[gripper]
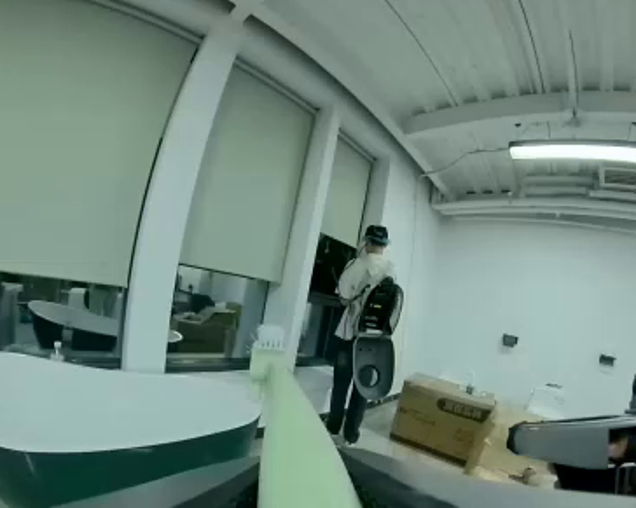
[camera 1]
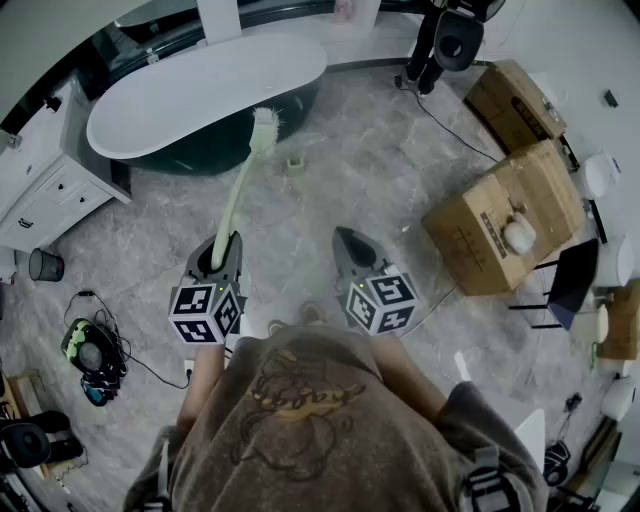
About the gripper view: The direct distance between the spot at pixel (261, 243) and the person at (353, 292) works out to 72 cm.
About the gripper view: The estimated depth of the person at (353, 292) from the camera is 182 cm.
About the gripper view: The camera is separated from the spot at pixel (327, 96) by 200 cm.
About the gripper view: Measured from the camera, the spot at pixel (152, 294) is 116 cm away.
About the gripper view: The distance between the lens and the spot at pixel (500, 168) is 280 cm.
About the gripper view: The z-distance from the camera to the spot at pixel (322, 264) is 242 cm.
